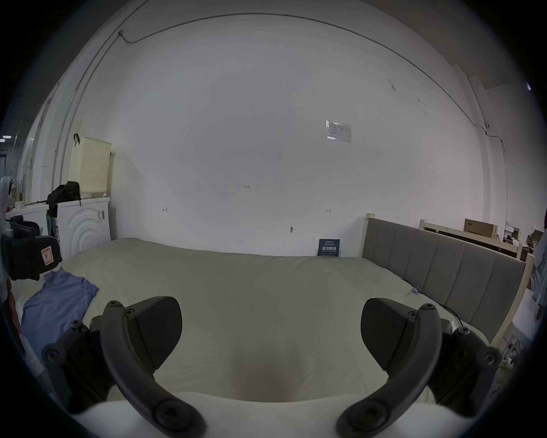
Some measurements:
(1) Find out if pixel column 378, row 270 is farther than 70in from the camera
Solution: no
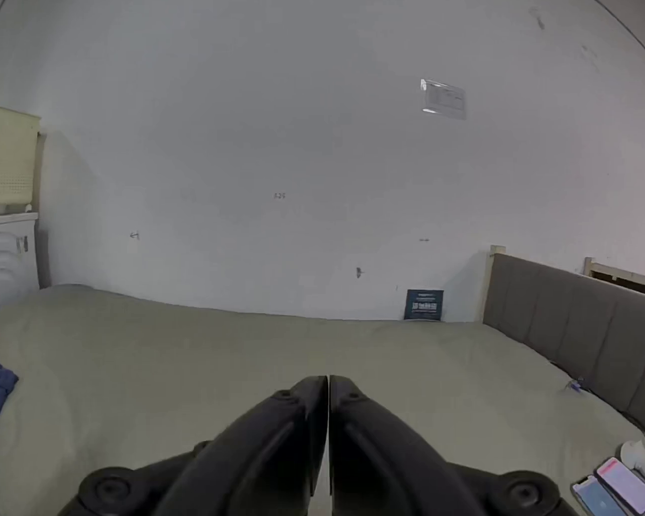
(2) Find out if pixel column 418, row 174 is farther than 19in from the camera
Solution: yes
